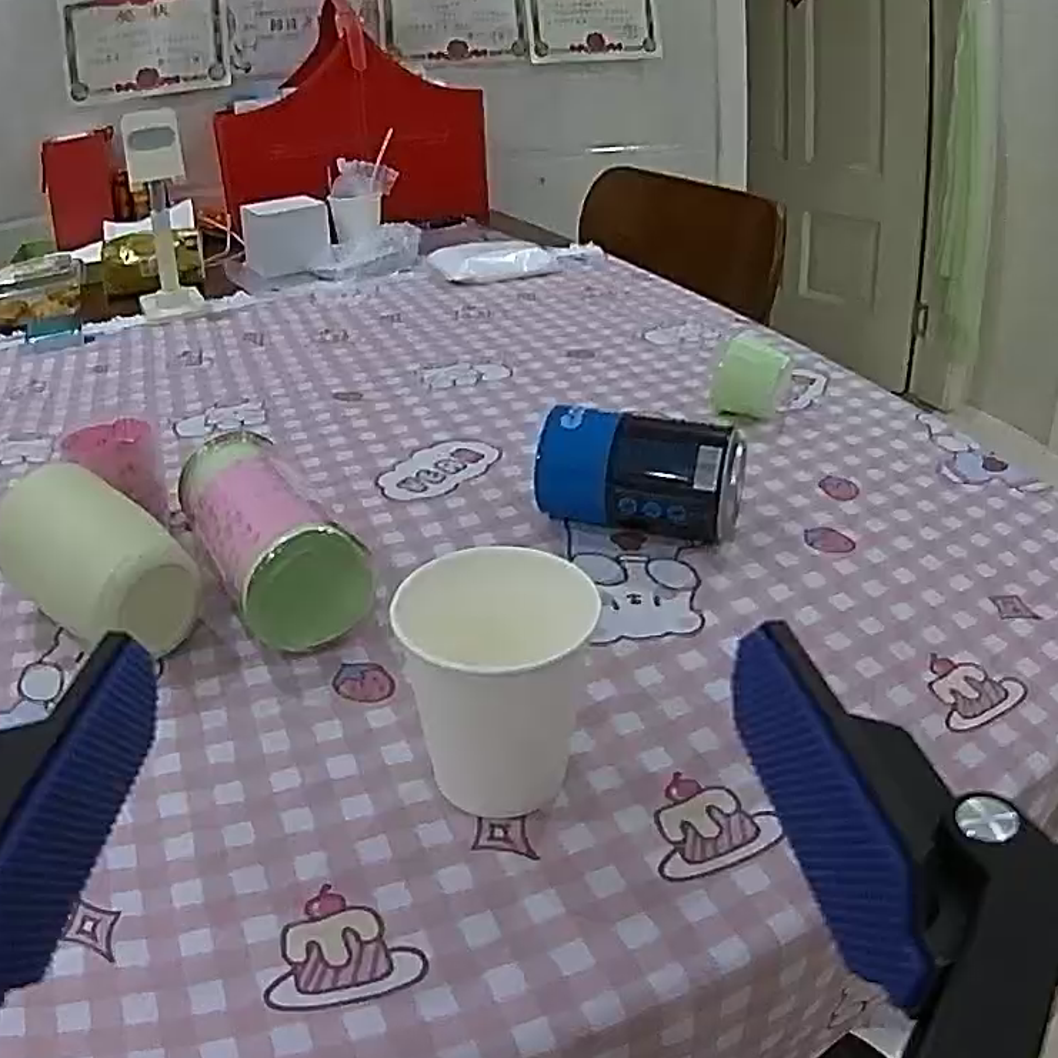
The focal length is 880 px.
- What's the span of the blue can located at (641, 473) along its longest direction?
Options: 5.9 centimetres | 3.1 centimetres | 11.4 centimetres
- 11.4 centimetres
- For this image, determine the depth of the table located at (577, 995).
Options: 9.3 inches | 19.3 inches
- 9.3 inches
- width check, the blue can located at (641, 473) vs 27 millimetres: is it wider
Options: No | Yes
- Yes
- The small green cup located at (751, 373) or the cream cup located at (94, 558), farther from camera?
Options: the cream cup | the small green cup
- the small green cup
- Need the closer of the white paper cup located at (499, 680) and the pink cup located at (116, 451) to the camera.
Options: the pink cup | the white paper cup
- the white paper cup
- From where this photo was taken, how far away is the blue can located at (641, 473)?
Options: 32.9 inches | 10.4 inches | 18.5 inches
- 18.5 inches
